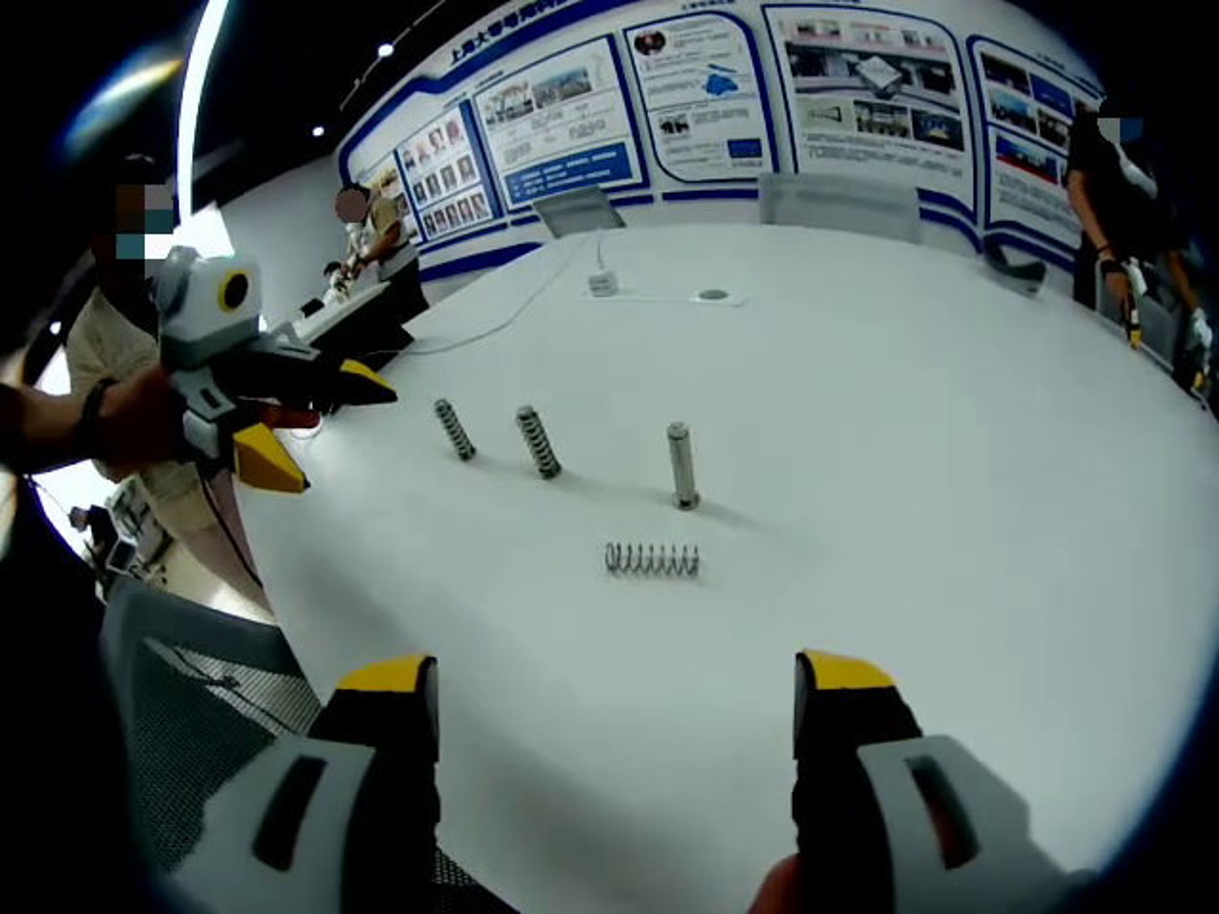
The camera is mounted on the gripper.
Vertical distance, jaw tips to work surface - 6.0 centimeters
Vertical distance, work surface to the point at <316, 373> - 13.8 centimeters
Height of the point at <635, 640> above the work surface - 0.0 centimeters
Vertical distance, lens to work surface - 18.9 centimeters
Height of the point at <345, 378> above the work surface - 12.5 centimeters
